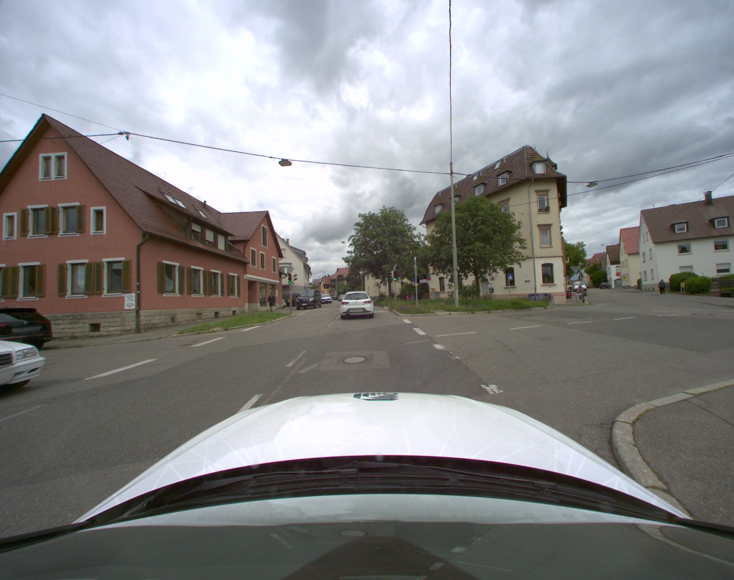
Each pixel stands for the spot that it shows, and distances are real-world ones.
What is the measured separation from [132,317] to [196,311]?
378 cm

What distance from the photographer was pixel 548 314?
14.0 meters

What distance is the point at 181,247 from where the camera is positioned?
15.4 m

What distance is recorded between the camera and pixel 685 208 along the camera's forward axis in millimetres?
38231

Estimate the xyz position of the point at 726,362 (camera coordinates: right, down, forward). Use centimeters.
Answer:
(628, 130, 487)

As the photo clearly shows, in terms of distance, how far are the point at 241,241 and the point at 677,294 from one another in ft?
137

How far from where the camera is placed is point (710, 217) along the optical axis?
116 ft

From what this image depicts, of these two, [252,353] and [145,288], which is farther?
[145,288]

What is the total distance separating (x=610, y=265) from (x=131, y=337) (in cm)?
10259

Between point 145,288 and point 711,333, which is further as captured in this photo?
point 145,288

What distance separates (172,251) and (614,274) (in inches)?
3746

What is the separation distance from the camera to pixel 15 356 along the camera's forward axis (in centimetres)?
461

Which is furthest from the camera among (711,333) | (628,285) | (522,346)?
(628,285)

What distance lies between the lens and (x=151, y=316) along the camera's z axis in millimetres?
13053

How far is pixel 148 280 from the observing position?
42.8 ft

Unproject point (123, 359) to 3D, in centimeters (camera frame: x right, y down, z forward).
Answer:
(-644, 181, 711)

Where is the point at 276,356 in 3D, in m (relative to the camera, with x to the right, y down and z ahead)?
(-2.28, 1.60, 6.55)

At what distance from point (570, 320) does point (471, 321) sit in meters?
4.17

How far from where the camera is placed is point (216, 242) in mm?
18990

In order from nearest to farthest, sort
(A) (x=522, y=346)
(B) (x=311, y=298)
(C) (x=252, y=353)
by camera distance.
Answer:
(A) (x=522, y=346) < (C) (x=252, y=353) < (B) (x=311, y=298)

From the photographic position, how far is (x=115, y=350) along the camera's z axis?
8.69 meters

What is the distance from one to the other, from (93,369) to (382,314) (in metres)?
11.9
